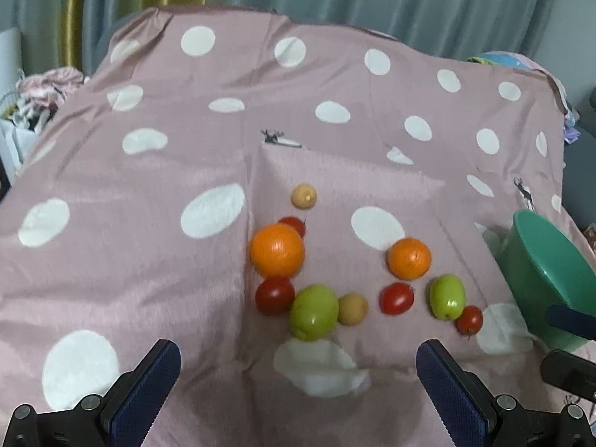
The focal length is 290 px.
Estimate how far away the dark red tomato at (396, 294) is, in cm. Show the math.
Actual span ≈ 2.7 cm
Edge pixels: (396, 282), (396, 314)
Span in the image = 314 - 282 = 32 px
Distance from the camera = focal length * actual span / span in the image = 290 * 2.7 / 32 = 24.5 cm
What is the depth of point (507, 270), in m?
0.262
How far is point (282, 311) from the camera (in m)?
0.212
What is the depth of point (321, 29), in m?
0.471
